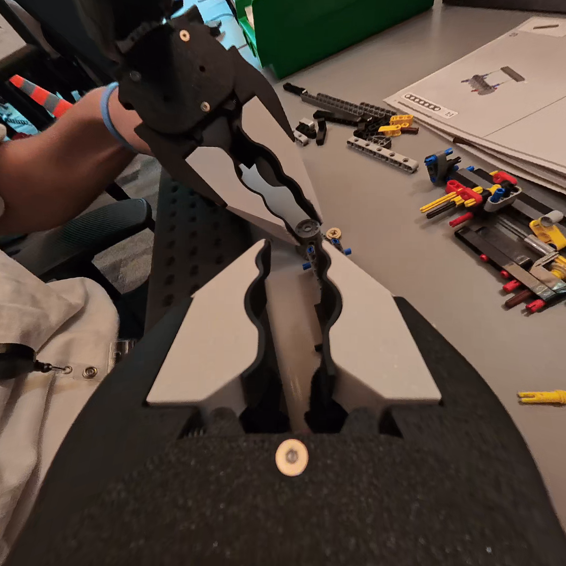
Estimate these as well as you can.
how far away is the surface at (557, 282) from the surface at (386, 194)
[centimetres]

Roughly 13.6 cm in a straight line.

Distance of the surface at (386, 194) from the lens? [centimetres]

23.6 cm from the camera.

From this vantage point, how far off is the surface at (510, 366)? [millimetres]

145 mm from the camera.

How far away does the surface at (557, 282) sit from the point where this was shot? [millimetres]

The depth is 149 mm.

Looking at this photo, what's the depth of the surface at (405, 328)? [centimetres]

8.0 cm from the camera.

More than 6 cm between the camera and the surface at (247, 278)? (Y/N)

Y

